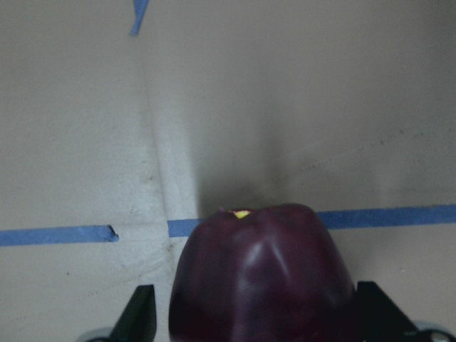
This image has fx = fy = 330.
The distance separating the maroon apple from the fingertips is 33 millimetres.
